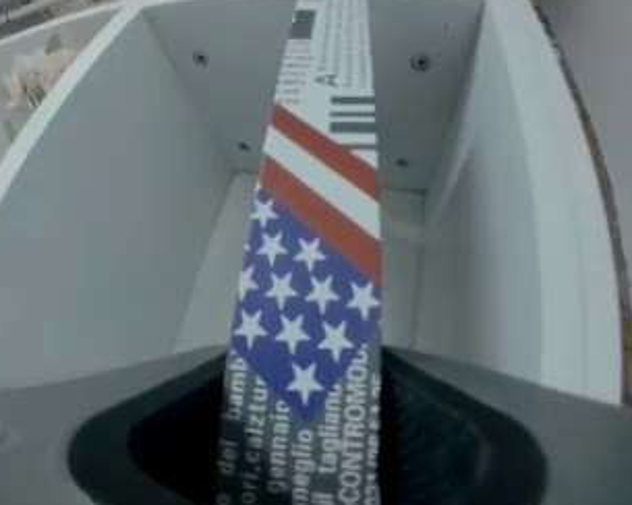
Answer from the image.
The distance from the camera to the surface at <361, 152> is 10.8 cm.
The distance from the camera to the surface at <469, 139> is 19.1 cm.
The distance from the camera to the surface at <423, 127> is 25.9 cm.
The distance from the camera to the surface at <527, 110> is 11.5 cm.
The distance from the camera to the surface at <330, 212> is 10.4 cm.
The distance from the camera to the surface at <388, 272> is 35.0 cm.
